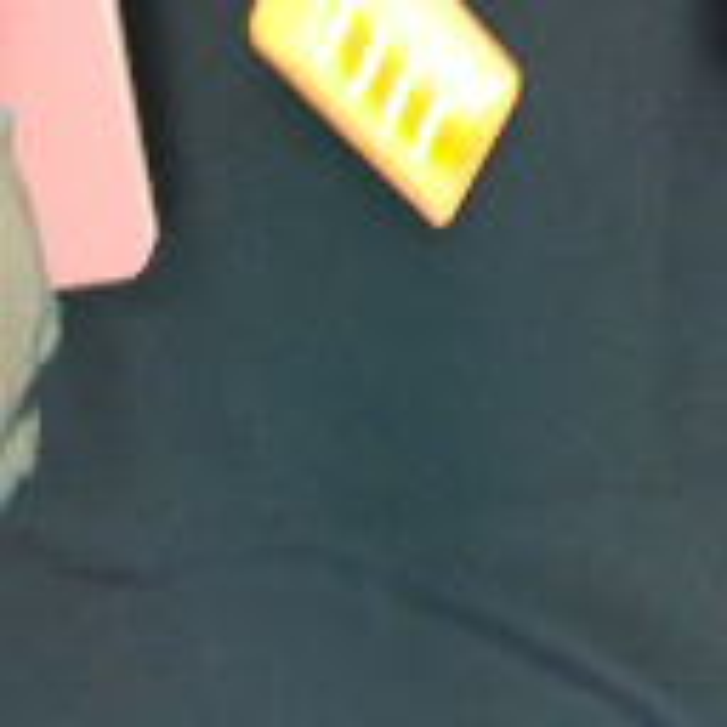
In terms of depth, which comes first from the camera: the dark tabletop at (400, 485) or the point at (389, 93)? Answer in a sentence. That would be the point at (389, 93).
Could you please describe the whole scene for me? A dark, slightly creased surface that looks like cloth fills most of the view. A bright yellow-orange item with pale stripes sits at the top, and a flat pink item with rounded corners is at the upper left. A greyish item with ragged bluish edges shows at the left side, and the picture is rather blurry.
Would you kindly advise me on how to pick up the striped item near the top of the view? Grip it gently across its two long opposite sides and lift it straight up.
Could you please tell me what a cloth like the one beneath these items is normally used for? Covering a surface
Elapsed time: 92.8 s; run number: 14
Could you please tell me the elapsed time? 92.8 s
